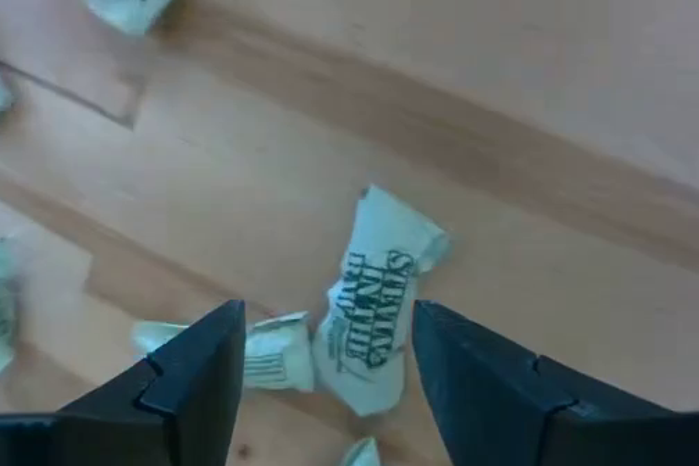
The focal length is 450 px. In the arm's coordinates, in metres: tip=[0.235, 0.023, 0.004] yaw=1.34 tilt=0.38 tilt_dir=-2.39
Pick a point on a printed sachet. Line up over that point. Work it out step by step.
Printed sachet: at (372, 312)
Where the gripper would land: (348, 313)
Offset right in the picture ≈ 0.006 m
Offset up in the picture ≈ 0.000 m
Picture right, in the arm's axes = (cos(yaw), sin(yaw)) = (cos(1.34), sin(1.34)) = (0.229, 0.973)
Picture up, in the arm's axes = (-sin(yaw), cos(yaw)) = (-0.973, 0.229)
Move = offset right × picture right + offset up × picture up = 0.006 × (0.229, 0.973) + 0.000 × (-0.973, 0.229) = (0.001, 0.006) m
Target = tip + move = (0.235, 0.023) + (0.001, 0.006) = (0.236, 0.029) m
Length of the move = √(0.001² + 0.006²) = 0.006 m
Already lined up (within 0.02 m)? 0.006 < 0.02, so yes
